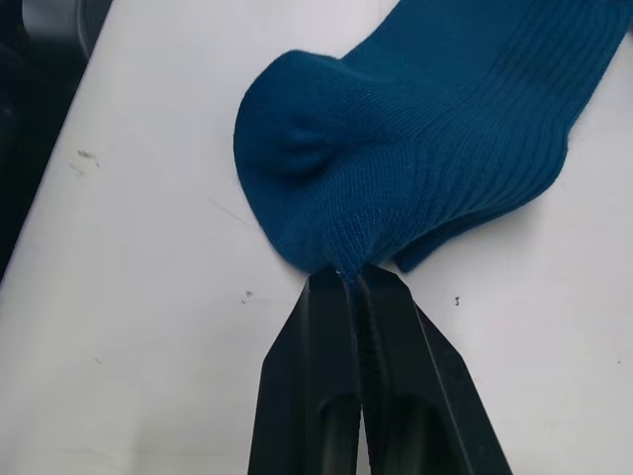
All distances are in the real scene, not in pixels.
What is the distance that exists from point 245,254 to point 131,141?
56mm

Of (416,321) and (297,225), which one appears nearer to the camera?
(416,321)

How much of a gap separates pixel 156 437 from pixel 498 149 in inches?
4.69

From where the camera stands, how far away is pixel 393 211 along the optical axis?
9.3cm

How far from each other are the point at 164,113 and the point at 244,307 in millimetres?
73

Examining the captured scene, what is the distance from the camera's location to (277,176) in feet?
0.35

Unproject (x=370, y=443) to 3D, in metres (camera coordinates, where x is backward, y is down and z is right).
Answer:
(-0.069, 0.037, 0.010)

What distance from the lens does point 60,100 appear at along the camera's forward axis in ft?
0.43

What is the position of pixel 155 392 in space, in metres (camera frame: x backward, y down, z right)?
(-0.105, 0.043, -0.044)

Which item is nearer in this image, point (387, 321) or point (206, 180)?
point (387, 321)

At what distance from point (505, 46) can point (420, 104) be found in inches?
1.84

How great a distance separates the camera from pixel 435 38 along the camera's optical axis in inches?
5.06

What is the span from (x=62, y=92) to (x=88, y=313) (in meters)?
0.08

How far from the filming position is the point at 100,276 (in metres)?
0.12

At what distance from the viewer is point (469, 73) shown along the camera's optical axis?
0.404ft

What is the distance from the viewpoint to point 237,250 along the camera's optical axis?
118 mm

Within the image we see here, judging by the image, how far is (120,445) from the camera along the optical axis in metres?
0.10

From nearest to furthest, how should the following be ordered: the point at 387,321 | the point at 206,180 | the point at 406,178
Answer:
the point at 387,321 < the point at 406,178 < the point at 206,180

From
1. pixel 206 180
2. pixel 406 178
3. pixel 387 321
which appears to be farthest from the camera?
pixel 206 180

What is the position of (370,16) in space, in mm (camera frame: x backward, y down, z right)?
(-147, -84, 21)

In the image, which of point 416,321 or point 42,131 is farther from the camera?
point 42,131

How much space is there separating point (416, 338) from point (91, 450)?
0.09 m

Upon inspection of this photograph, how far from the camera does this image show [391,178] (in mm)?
95
